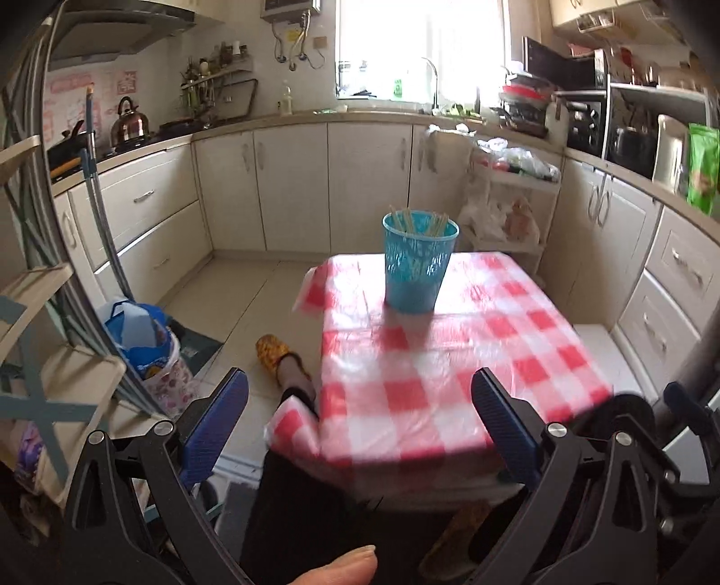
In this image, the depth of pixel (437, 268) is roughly 45.2 centimeters.
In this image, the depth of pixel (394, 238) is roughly 43.6 centimeters.
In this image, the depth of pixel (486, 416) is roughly 9.3 centimeters.
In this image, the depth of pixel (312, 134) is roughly 108.9 centimeters.
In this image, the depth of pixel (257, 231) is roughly 141.6 centimeters.
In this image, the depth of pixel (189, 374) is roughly 71.4 centimeters.
